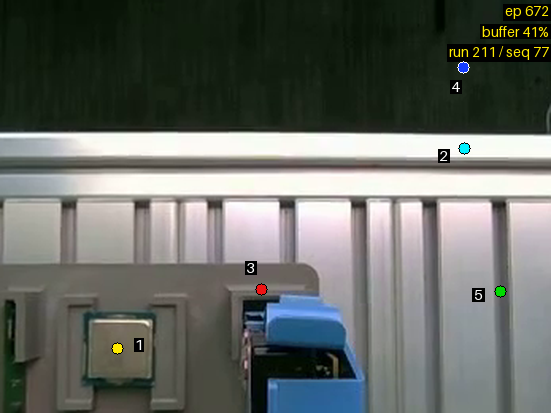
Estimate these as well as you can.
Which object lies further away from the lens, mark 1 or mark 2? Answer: mark 2
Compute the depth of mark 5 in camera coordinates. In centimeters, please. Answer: 35.1
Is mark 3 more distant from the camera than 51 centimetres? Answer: no
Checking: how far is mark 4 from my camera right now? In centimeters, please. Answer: 123.2
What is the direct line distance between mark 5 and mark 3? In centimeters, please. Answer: 13.6
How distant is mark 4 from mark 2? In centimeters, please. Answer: 93.9
